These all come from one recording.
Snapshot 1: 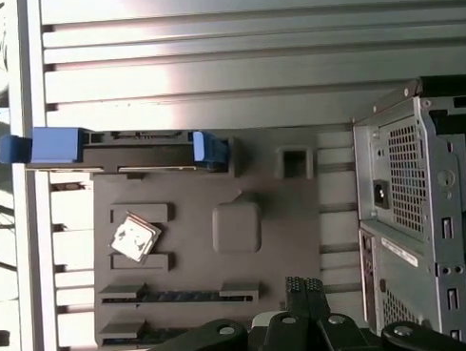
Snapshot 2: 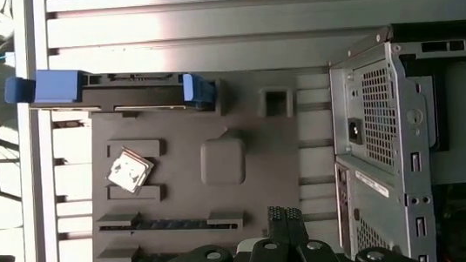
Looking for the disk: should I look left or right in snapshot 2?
Left.
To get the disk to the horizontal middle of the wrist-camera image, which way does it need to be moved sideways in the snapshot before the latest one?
Right.
